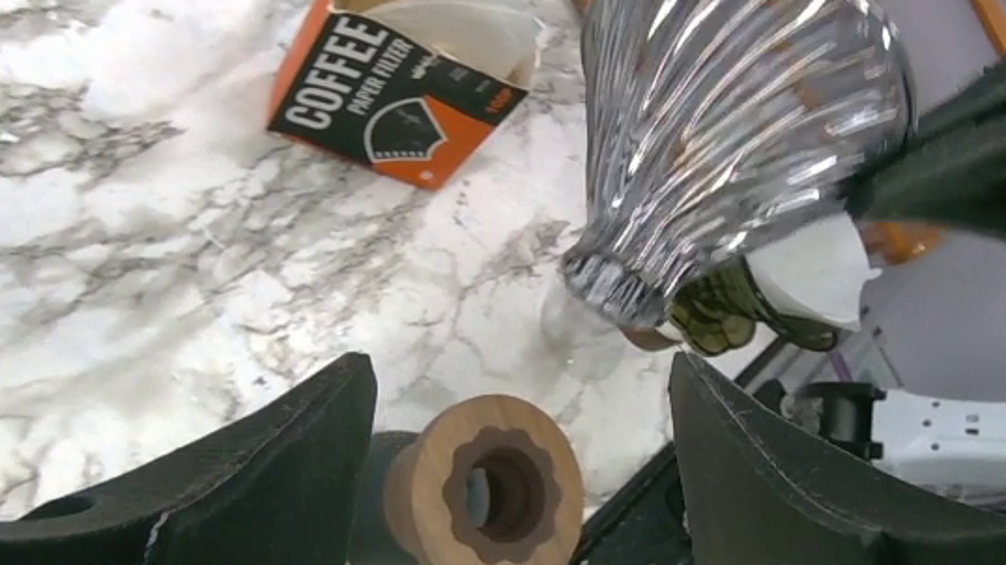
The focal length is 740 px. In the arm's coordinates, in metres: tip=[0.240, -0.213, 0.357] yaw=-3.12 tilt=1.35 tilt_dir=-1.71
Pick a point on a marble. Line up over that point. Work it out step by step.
Marble: at (158, 249)
Going straight down, the gripper lands at: (191, 517)
Gap right in the picture: about -0.048 m
Gap up in the picture: about 0.151 m
Picture right, in the arm's axes = (cos(yaw), sin(yaw)) = (cos(-3.12), sin(-3.12)) = (-1.000, -0.022)
Picture up, in the arm's axes = (-sin(yaw), cos(yaw)) = (0.022, -1.000)
Move = gap right * picture right + gap up * picture up = -0.048 * (-1.000, -0.022) + 0.151 * (0.022, -1.000) = (0.051, -0.150) m
Goal = tip + move = (0.240, -0.213) + (0.051, -0.150) = (0.291, -0.363) m
Distance to move = sqrt(0.051^2 + (-0.150)^2) = 0.158 m
Lined up to begin with (within 0.02 m)? 0.158 >= 0.02, so no
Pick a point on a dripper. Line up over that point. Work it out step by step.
Dripper: at (816, 268)
Going straight down, the gripper lands at: (191, 517)
Gap right in the picture: about 0.271 m
Gap up in the picture: about 0.134 m
Picture right, in the arm's axes = (cos(yaw), sin(yaw)) = (cos(-3.12), sin(-3.12)) = (-1.000, -0.022)
Picture up, in the arm's axes = (-sin(yaw), cos(yaw)) = (0.022, -1.000)
Move = gap right * picture right + gap up * picture up = 0.271 * (-1.000, -0.022) + 0.134 * (0.022, -1.000) = (-0.268, -0.140) m
Goal = tip + move = (0.240, -0.213) + (-0.268, -0.140) = (-0.028, -0.353) m
Distance to move = sqrt((-0.268)^2 + (-0.140)^2) = 0.302 m
Lined up to begin with (within 0.02 m)? 0.302 >= 0.02, so no
